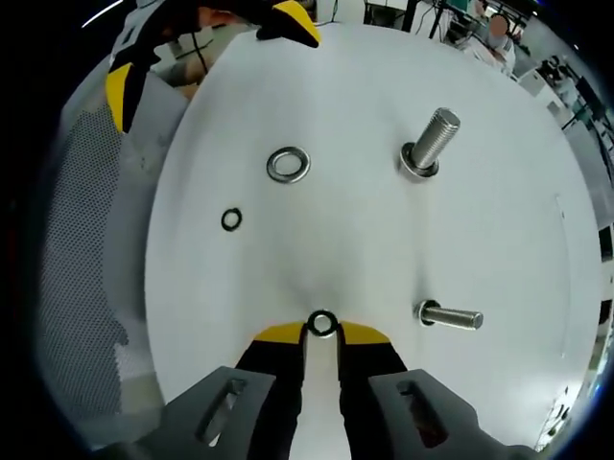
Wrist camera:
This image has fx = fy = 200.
<question>In terms of distance from the camera, by what margin does the spot at pixel [310, 290] exceed the slim threaded small bolt near [452, 316]? Use a full sentence.</question>
<answer>The additional distance from the camera to the spot at pixel [310, 290], beyond the slim threaded small bolt near [452, 316], is 1.8 inches.</answer>
<question>distance the small steel washer near [322, 314] and the slim threaded small bolt near [452, 316]
Reply in plain English.</question>
<answer>Straight-line distance, the small steel washer near [322, 314] to the slim threaded small bolt near [452, 316]: 3.2 inches.</answer>
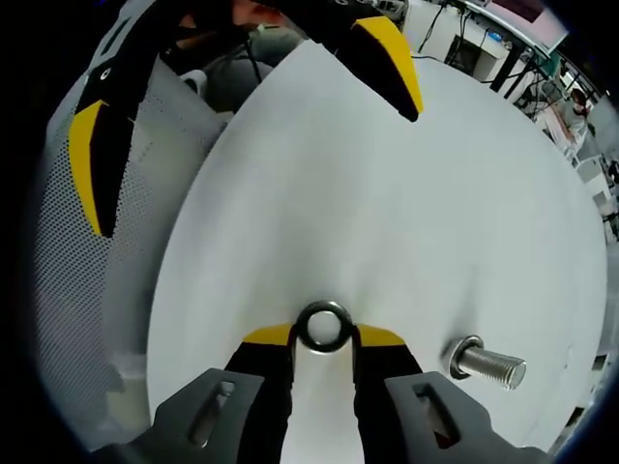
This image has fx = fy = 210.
<question>distance the spot at pixel [359, 88] and the washer near [324, 307]
Reply in plain English.</question>
<answer>Straight-line distance, the spot at pixel [359, 88] to the washer near [324, 307]: 8.6 inches.</answer>
